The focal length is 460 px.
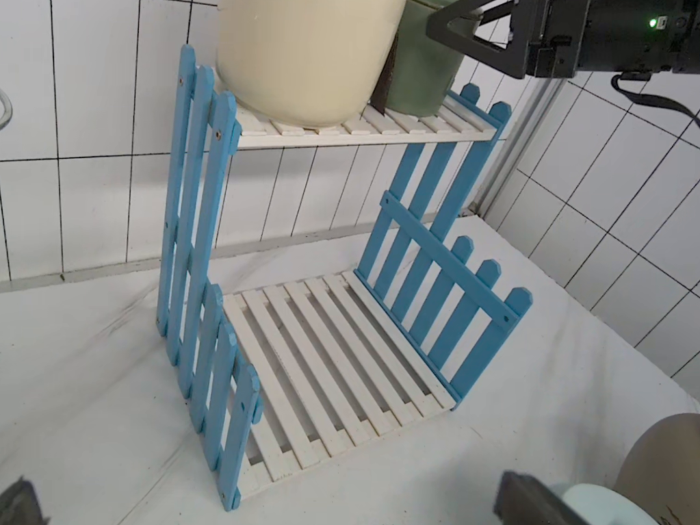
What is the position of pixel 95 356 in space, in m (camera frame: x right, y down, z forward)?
(-0.256, 0.090, 0.427)

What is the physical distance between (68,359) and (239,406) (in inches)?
8.81

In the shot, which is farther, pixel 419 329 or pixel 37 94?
pixel 419 329

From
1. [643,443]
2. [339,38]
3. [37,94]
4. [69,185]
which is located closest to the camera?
[339,38]

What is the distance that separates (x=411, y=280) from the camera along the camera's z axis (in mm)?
577

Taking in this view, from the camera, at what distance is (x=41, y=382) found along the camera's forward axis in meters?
0.388

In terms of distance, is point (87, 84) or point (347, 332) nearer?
point (87, 84)

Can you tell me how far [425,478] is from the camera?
1.608 feet

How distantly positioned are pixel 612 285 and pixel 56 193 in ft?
2.821

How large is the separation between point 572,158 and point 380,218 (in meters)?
0.448

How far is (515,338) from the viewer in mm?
714

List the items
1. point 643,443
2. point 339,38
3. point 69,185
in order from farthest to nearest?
point 643,443 → point 69,185 → point 339,38

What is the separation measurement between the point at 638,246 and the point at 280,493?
0.693m

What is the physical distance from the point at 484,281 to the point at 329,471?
233mm

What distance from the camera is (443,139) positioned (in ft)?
1.389

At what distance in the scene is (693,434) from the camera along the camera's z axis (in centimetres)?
48.9

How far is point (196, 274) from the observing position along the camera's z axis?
13.67 inches

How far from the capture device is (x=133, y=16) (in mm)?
397

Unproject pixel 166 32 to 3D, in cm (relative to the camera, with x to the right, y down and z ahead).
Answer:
(-18.4, -21.8, 42.5)

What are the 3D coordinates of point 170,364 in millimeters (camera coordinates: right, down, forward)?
(-187, 100, 457)

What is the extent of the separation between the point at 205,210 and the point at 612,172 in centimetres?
73.4

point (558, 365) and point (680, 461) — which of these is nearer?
point (680, 461)

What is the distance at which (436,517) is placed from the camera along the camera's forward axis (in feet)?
1.523
